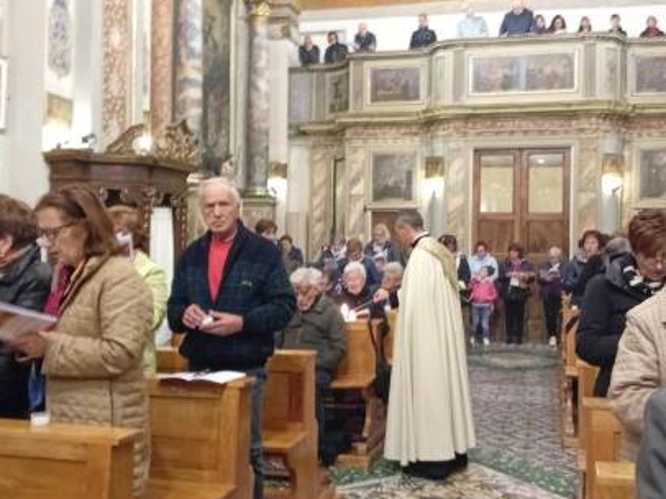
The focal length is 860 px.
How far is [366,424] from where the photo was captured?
265 inches

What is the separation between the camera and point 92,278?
3.22 metres

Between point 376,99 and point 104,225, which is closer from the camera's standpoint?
point 104,225

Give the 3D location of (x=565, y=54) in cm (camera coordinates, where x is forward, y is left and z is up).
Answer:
(1633, -448, 376)

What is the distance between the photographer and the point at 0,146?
30.1 feet

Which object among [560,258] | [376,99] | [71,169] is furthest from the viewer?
[376,99]

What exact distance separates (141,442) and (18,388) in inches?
22.6

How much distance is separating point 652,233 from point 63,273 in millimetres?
2413

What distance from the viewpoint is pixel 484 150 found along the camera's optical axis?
56.1ft

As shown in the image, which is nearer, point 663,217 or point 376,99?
point 663,217

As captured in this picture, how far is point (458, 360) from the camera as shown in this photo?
617cm

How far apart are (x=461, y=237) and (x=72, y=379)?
14.4 meters

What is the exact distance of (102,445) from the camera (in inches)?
113

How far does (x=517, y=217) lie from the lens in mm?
17185

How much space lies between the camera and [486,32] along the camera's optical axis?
18592 millimetres

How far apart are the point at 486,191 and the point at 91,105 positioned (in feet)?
30.6

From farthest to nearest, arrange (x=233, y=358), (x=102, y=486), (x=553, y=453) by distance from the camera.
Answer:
1. (x=553, y=453)
2. (x=233, y=358)
3. (x=102, y=486)

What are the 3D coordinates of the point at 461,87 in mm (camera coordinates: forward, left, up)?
(16824, -2548, 3196)

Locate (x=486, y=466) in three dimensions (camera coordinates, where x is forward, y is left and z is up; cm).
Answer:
(646, -115, -163)

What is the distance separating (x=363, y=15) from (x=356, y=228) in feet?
18.0

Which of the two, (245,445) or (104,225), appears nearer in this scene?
(104,225)

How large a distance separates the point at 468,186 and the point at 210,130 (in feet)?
17.5

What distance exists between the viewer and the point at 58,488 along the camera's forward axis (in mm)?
2945
